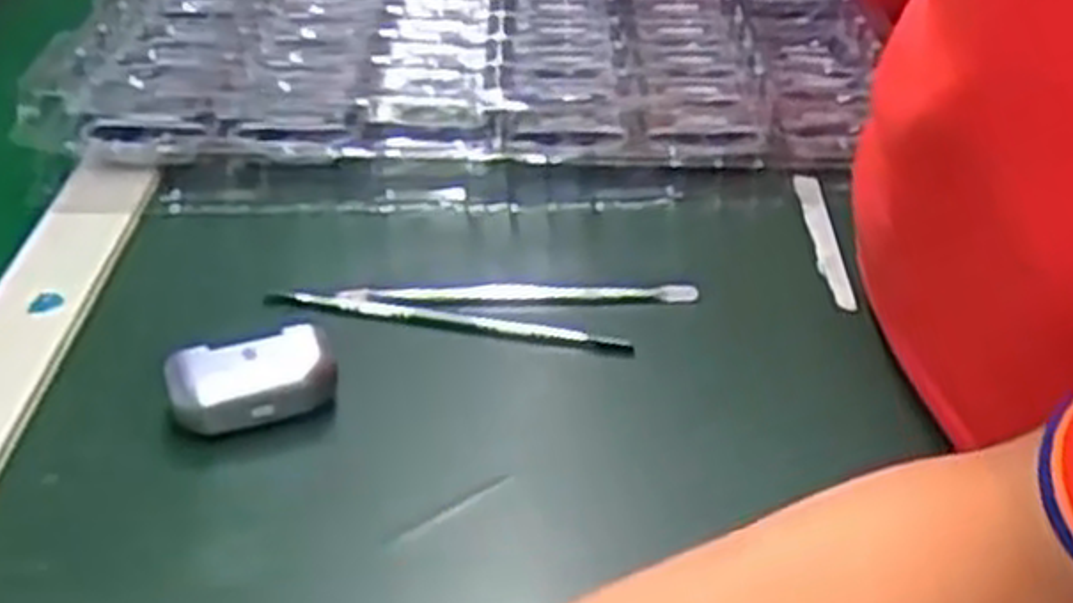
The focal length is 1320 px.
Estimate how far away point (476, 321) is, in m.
0.549
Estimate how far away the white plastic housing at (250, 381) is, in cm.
49.3
